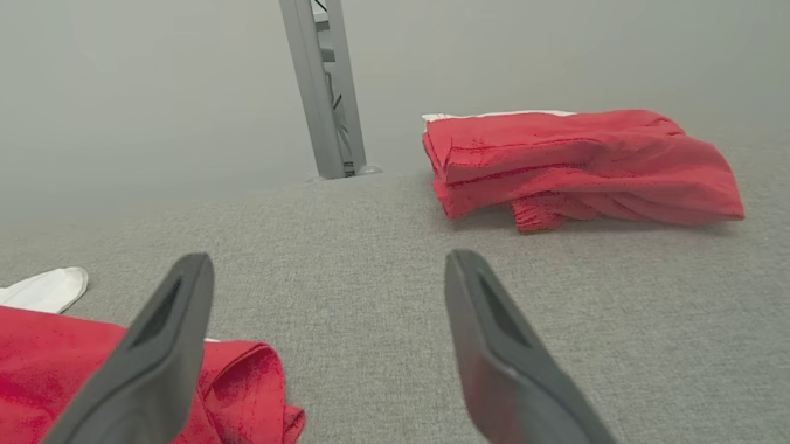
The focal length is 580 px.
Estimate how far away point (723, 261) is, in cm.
27.9
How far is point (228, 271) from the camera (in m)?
0.350
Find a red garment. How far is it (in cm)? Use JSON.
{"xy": [579, 167], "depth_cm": 30.6}
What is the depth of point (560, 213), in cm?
32.0
